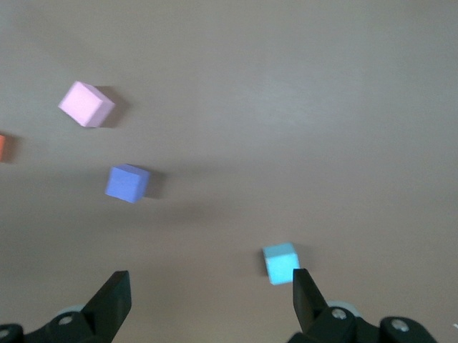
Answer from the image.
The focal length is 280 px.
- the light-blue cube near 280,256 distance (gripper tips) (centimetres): 44.0
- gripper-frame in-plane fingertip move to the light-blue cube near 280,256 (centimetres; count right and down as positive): 11.8, 16.2
